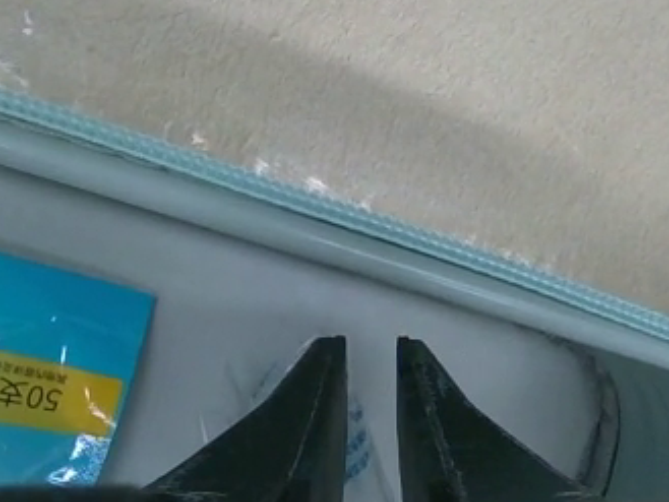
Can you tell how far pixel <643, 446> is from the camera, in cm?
17.3 centimeters
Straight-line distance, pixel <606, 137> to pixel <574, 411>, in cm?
6.8 centimeters
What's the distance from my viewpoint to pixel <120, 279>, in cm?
16.8 centimeters
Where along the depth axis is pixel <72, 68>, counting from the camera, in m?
0.172 meters
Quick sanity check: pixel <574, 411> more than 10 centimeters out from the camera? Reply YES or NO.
YES
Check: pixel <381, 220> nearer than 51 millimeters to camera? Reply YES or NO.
NO
